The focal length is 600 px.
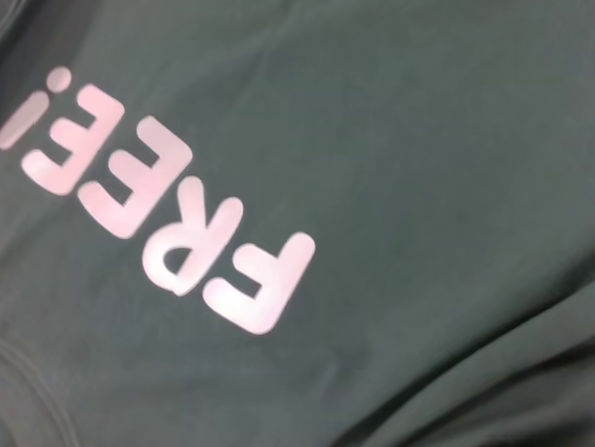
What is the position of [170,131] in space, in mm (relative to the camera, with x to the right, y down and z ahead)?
(-59, -43, 283)

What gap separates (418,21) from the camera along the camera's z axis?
0.870ft

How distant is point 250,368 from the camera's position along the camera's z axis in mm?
245

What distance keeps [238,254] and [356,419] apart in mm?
83

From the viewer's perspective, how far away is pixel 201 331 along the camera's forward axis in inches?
10.01

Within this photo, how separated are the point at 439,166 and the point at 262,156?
76mm

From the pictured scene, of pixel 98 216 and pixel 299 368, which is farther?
pixel 98 216

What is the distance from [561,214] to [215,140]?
0.148 m

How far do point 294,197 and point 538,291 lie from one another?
103 millimetres

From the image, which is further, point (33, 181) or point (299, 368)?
point (33, 181)

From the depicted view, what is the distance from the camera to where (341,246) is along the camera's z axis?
9.78 inches

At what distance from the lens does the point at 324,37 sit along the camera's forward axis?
0.275m

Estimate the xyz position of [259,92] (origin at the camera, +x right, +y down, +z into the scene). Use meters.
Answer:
(-0.017, -0.060, 0.276)

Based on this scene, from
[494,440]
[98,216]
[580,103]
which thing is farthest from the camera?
[98,216]

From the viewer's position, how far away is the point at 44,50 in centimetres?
31.4

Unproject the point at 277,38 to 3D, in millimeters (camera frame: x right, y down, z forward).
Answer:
(-9, -85, 281)

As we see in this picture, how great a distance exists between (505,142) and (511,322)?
0.237ft

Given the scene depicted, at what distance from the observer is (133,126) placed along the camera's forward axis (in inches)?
11.37

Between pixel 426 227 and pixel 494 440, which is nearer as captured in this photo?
pixel 494 440

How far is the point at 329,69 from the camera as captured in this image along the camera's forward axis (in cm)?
27.0

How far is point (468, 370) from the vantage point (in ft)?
0.685

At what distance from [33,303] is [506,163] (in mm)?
215

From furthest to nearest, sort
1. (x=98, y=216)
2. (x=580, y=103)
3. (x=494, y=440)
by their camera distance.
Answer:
(x=98, y=216)
(x=580, y=103)
(x=494, y=440)
